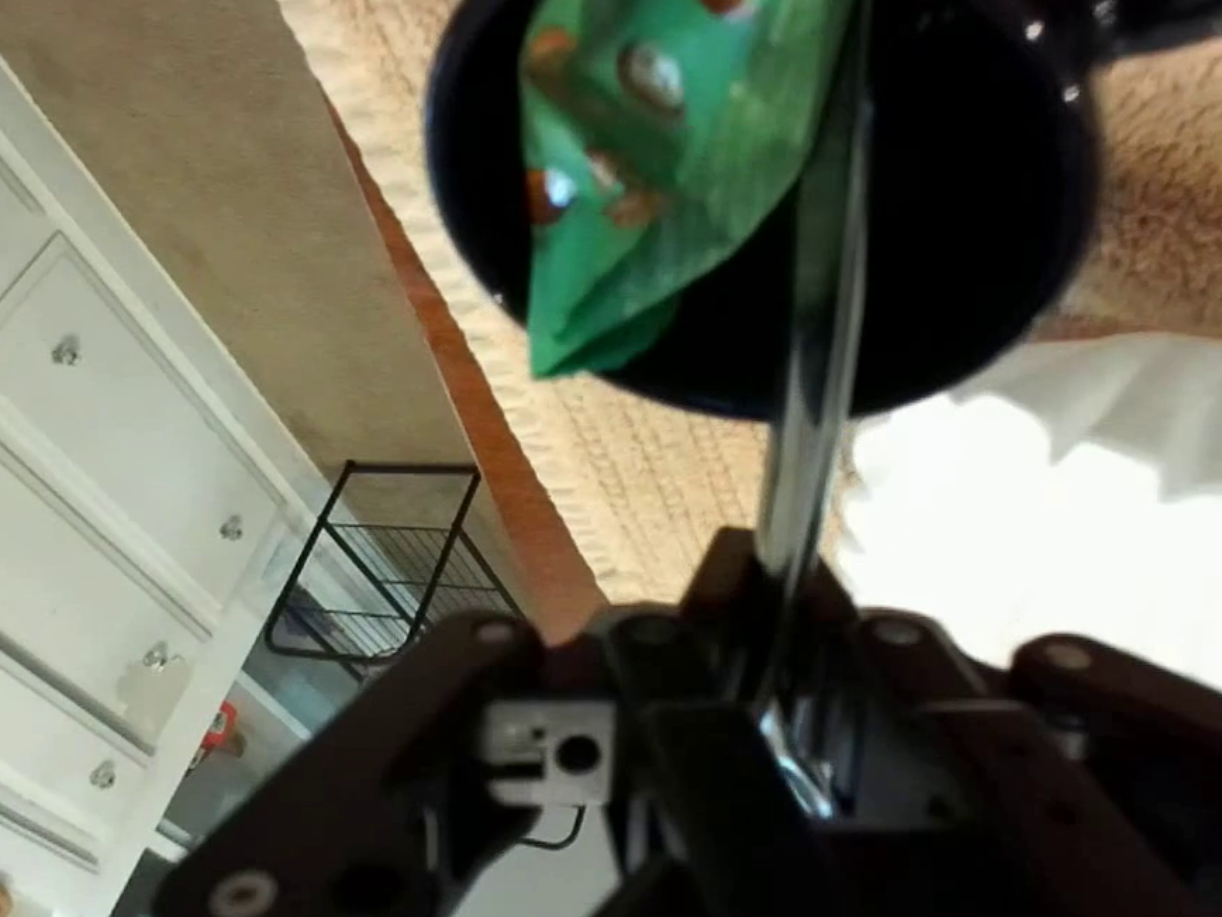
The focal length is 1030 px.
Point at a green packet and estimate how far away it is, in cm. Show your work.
Pixel: (683, 151)
Edges: (528, 173), (798, 173)
Apparent size = 798 − 528 = 270 px
Real size ≈ 3.4 cm
Distance = focal length × real size ÷ apparent size = 1030 × 3.4 ÷ 270 = 13.0 cm
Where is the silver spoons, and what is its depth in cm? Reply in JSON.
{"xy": [817, 350], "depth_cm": 14.2}
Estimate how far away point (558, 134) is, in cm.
13.0
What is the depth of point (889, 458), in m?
0.213
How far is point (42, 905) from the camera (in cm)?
144.5
